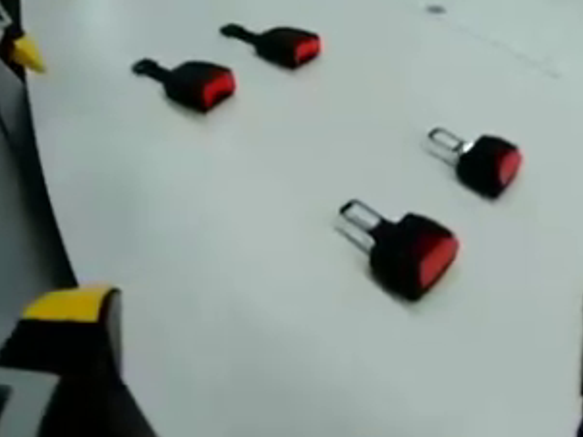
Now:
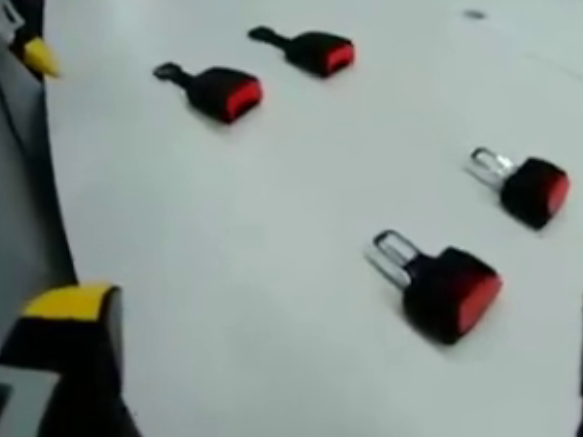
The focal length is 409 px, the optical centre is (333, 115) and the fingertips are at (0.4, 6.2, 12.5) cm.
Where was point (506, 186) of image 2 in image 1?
[461, 161]
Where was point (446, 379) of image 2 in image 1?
[413, 336]
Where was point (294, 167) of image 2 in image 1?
[266, 150]
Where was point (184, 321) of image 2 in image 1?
[171, 296]
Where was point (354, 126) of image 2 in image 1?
[320, 112]
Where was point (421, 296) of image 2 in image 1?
[385, 257]
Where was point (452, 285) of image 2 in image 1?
[413, 246]
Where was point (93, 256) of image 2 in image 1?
[84, 240]
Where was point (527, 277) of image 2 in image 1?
[484, 240]
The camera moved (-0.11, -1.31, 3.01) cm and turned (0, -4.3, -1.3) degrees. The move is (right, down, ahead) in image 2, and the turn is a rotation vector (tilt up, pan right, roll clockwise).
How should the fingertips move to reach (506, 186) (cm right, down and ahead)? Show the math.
Match in image 1: (461, 161)
Lens distortion: too large to triangulate
Estimated depth ~ 29.3 cm
Right of the camera ~ 13.4 cm
Down from the camera ~ 5.4 cm
Offset = (right, down, depth) - fingertips = (13.4, 5.4, 29.3) - (0.4, 6.2, 12.5) = (13.0, -0.8, 16.8) cm
Between the fingers? no
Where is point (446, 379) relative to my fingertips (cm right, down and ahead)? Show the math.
Match in image 1: (413, 336)
Lens distortion: too large to triangulate
Estimated depth ~ 19.1 cm
Right of the camera ~ 6.5 cm
Down from the camera ~ 15.0 cm
Offset = (right, down, depth) - fingertips = (6.5, 15.0, 19.1) - (0.4, 6.2, 12.5) = (6.1, 8.8, 6.6) cm
Between the fingers? no
